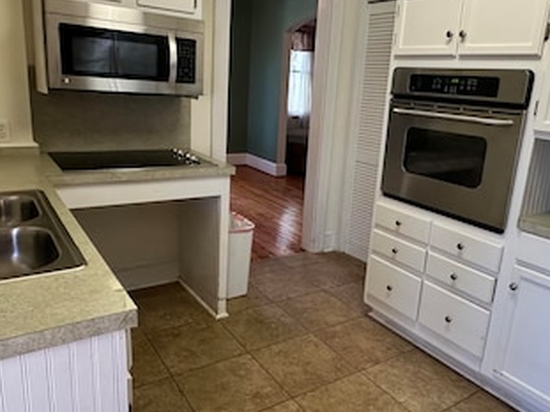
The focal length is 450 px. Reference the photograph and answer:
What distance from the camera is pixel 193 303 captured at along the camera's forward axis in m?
2.96

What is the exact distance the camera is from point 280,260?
3.74 meters

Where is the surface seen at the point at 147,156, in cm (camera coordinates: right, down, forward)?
(-75, -30, 274)

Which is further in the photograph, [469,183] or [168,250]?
[168,250]

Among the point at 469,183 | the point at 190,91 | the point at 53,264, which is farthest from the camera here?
the point at 190,91

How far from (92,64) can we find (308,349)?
184 cm

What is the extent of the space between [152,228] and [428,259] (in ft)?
5.88

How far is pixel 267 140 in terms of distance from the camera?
278 inches

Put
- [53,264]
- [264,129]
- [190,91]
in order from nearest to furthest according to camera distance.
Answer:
1. [53,264]
2. [190,91]
3. [264,129]

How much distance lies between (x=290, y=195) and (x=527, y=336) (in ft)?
13.3

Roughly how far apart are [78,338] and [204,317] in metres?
1.89

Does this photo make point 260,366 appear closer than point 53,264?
No

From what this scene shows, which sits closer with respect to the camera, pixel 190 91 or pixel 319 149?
pixel 190 91

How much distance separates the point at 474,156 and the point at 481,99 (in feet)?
0.86

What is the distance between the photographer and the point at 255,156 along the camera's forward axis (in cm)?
741

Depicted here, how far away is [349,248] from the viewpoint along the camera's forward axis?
3.89m

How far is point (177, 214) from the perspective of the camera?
10.2 ft

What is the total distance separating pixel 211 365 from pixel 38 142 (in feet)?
5.07

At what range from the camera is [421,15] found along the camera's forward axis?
2281mm

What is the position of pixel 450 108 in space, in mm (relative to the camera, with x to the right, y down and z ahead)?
(857, -475, 2142)

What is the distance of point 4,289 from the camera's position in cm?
106

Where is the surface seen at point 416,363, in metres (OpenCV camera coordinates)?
(0.78, 0.85, 2.43)

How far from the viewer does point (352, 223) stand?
3824 millimetres
